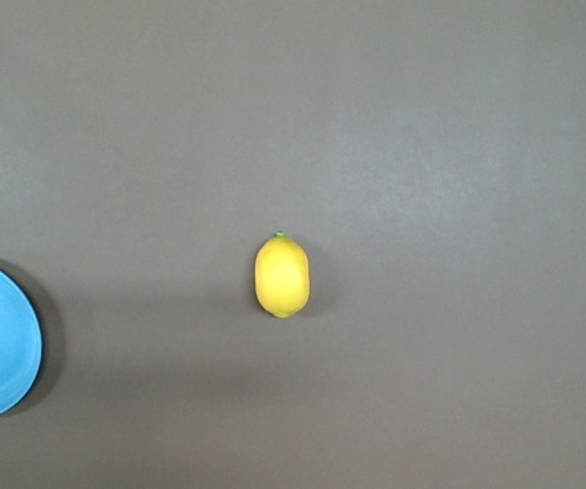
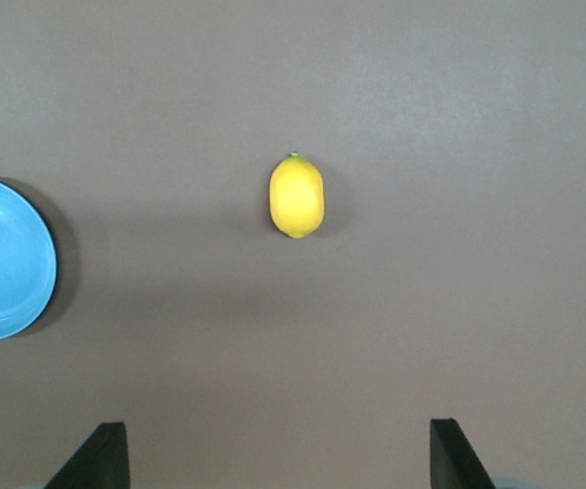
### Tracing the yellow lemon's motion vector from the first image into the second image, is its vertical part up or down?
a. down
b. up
b.

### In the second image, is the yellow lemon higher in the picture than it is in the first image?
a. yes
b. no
a.

